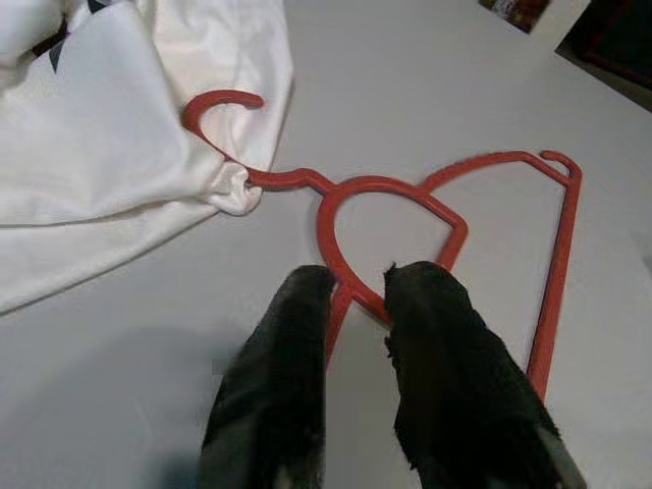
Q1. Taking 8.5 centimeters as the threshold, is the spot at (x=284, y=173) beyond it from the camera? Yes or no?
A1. Yes

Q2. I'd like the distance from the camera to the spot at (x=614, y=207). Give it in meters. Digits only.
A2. 0.284

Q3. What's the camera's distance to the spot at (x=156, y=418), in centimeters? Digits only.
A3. 11.4

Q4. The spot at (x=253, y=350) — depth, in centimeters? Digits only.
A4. 7.0

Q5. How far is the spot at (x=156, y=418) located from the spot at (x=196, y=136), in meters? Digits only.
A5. 0.111

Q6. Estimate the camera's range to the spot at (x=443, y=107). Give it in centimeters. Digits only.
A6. 30.4

